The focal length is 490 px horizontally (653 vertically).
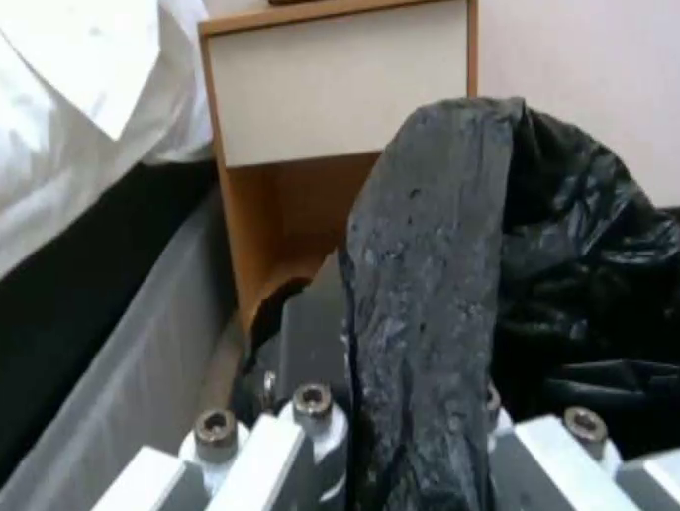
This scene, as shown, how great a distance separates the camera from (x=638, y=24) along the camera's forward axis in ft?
3.137

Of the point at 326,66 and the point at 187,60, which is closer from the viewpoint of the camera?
the point at 187,60

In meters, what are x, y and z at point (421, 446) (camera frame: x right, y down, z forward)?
(0.016, 0.028, 0.095)

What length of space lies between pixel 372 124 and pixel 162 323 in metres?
0.373

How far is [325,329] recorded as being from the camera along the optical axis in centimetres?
11.3

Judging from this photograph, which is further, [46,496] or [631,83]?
[631,83]

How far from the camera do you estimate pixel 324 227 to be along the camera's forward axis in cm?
112.5

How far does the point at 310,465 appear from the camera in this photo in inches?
3.50

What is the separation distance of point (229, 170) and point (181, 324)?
199mm

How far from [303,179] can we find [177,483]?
1.033m

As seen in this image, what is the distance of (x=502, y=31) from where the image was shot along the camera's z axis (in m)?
0.986

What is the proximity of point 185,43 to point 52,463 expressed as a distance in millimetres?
372

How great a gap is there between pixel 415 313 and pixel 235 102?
0.679 meters

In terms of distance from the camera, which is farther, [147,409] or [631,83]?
[631,83]

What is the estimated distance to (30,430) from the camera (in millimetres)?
462

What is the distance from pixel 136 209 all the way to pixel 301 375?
2.204 feet

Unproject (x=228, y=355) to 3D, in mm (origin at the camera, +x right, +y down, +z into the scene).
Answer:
(-212, 141, 904)

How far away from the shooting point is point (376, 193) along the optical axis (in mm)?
129

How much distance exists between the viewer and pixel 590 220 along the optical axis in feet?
0.618

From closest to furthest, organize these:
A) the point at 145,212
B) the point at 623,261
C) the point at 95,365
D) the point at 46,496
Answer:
the point at 623,261
the point at 46,496
the point at 95,365
the point at 145,212

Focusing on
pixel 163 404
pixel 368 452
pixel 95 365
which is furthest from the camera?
pixel 163 404

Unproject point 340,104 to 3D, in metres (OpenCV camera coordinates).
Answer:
(0.001, -0.166, 0.723)

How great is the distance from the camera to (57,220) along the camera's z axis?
460mm
